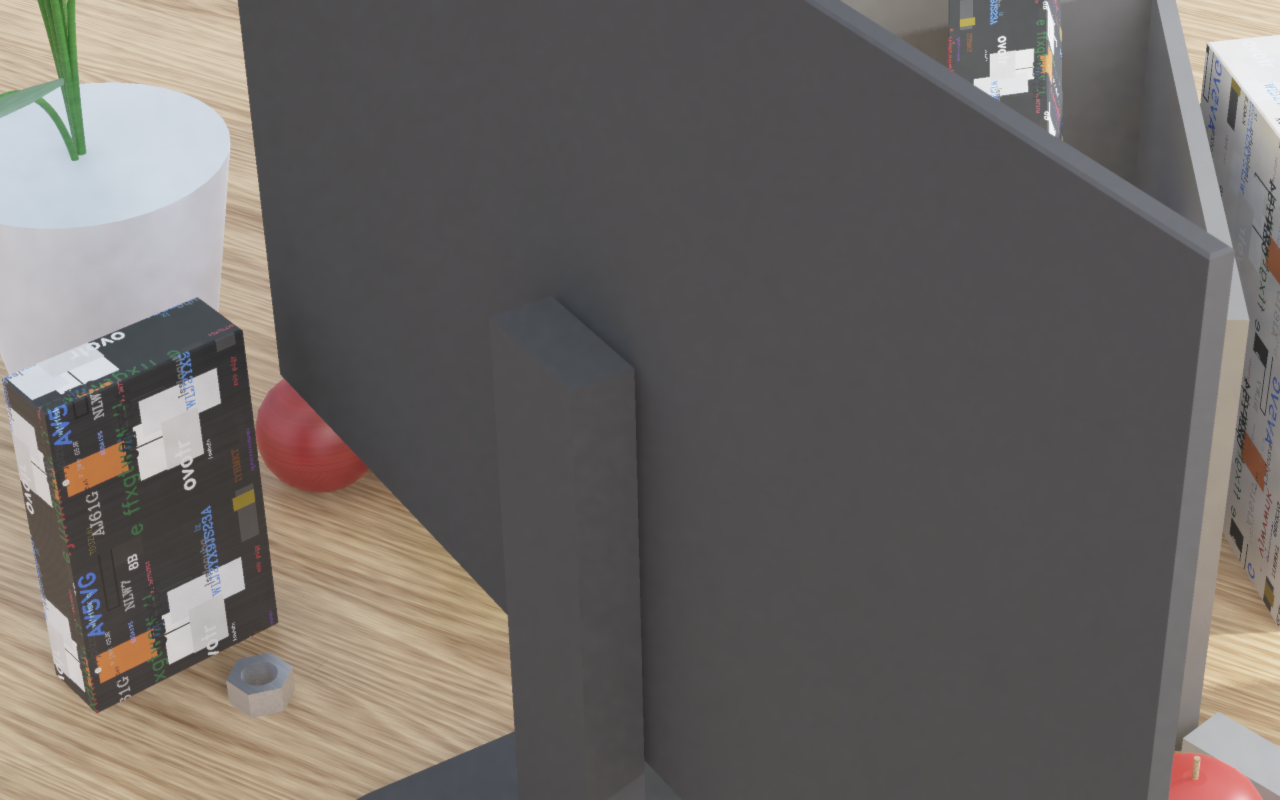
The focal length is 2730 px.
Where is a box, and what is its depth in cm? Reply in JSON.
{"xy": [144, 500], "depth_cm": 116.9}
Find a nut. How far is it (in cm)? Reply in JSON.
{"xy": [260, 685], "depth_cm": 119.9}
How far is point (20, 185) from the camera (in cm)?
132.7
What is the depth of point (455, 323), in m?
1.05
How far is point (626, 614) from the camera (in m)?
0.98
